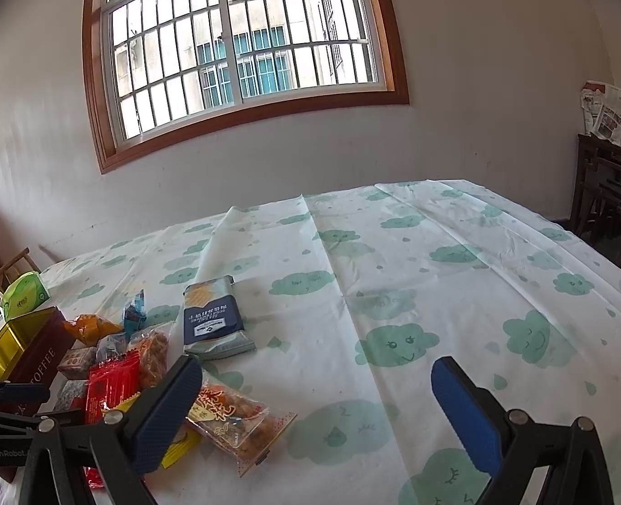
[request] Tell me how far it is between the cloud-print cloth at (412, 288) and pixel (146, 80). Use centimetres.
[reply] 167.1 centimetres.
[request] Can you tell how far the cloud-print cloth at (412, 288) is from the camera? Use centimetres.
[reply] 26.0 centimetres.
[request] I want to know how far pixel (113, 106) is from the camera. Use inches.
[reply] 43.1 inches.
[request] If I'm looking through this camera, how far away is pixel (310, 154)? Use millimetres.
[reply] 1199 millimetres.
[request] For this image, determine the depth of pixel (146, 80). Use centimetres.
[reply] 113.2 centimetres.
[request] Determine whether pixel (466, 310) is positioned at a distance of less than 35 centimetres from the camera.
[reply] Yep.
